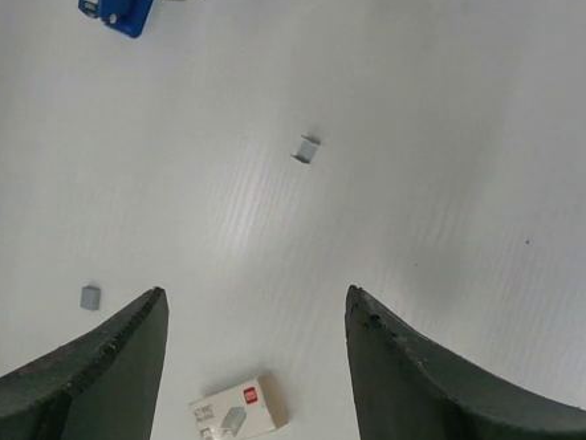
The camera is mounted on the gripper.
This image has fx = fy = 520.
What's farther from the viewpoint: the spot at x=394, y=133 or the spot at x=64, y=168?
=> The spot at x=64, y=168.
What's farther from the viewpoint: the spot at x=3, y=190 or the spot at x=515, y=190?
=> The spot at x=3, y=190.
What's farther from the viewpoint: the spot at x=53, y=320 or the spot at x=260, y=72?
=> The spot at x=53, y=320.
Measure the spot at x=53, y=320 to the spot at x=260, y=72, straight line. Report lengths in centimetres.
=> About 24.1 centimeters.
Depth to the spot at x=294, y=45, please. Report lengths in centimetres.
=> About 29.9 centimeters.
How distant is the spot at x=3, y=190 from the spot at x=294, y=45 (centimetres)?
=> About 27.0 centimeters.
